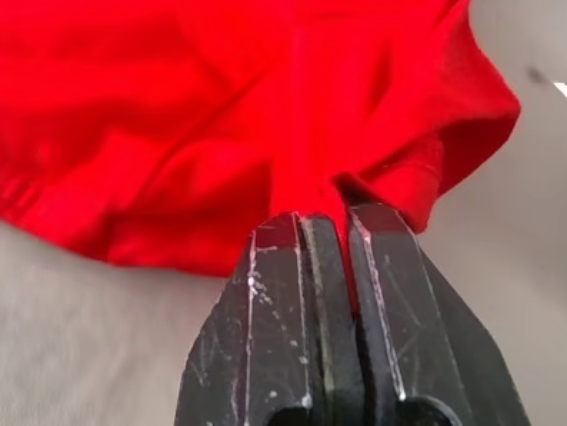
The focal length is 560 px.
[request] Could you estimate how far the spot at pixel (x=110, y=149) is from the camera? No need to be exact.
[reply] 5 inches
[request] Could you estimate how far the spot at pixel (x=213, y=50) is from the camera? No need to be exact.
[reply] 5 inches
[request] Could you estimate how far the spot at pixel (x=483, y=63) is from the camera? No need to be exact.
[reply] 5 inches
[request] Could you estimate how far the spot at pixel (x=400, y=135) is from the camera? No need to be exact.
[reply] 4 inches
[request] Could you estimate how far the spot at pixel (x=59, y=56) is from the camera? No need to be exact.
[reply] 5 inches
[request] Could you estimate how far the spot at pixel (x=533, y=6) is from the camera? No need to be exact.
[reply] 9 inches
